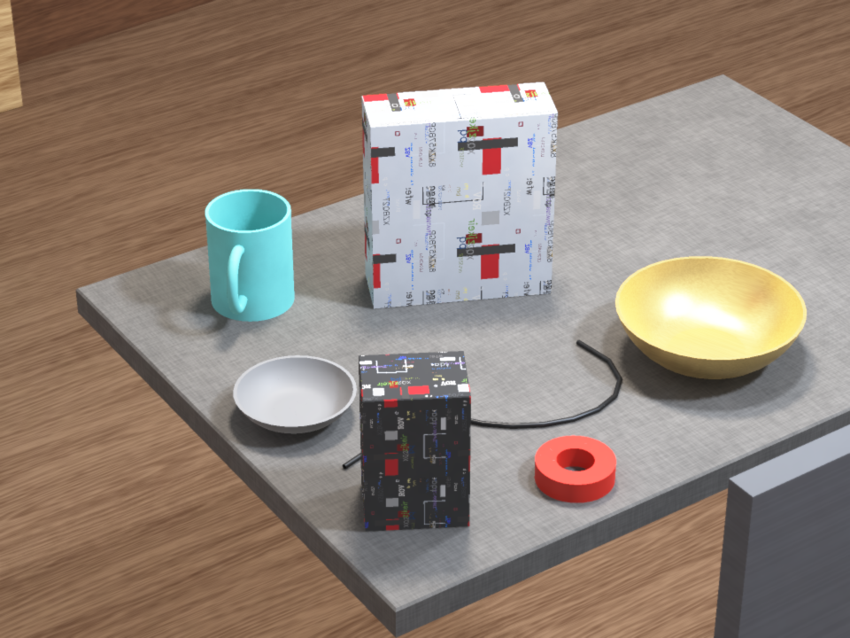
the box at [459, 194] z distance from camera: 193 centimeters
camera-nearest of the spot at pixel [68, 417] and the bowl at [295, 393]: the bowl at [295, 393]
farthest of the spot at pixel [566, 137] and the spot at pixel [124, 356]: the spot at pixel [566, 137]
